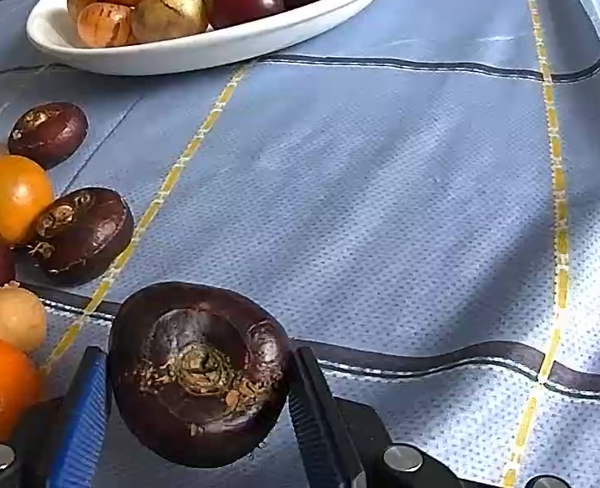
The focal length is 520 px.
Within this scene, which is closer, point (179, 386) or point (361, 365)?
point (179, 386)

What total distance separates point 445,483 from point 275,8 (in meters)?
0.233

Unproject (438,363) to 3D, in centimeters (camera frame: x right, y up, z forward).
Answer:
(4.1, -3.4, 14.4)

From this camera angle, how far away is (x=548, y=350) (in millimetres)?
134

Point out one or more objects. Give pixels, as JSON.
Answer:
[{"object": "dark brown water chestnut", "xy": [200, 373]}]

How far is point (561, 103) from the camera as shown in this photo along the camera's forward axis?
21.4 cm

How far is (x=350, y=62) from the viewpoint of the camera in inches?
10.10

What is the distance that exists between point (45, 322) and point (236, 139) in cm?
11.6

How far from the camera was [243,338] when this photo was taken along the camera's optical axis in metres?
0.117

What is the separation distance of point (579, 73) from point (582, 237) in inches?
4.48

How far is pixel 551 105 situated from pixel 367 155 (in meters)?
0.096

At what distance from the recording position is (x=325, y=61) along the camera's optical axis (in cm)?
25.9

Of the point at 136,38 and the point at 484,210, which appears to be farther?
the point at 136,38

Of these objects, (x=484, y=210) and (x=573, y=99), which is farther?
(x=573, y=99)

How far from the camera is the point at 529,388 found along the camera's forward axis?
0.129 metres

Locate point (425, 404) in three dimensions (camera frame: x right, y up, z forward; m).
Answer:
(0.036, -0.043, 0.135)

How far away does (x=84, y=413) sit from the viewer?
0.090 meters

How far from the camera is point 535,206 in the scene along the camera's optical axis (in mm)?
179
